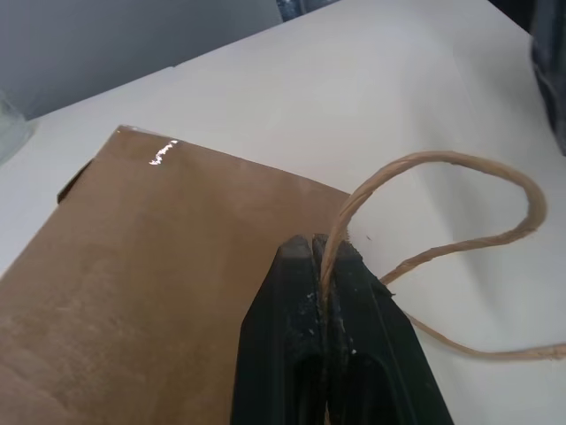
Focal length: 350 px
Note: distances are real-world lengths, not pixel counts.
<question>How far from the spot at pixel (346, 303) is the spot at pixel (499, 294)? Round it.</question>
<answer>0.12m.</answer>
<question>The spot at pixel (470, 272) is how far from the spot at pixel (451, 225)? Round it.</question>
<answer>0.03m.</answer>
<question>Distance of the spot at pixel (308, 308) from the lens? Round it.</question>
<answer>0.06m.</answer>
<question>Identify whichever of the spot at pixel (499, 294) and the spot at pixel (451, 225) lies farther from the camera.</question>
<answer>The spot at pixel (451, 225).</answer>
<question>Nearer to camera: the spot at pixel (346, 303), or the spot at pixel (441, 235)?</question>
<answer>The spot at pixel (346, 303).</answer>
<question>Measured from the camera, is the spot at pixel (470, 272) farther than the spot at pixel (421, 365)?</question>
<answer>Yes.</answer>
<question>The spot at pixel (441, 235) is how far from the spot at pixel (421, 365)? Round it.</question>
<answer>0.14m.</answer>
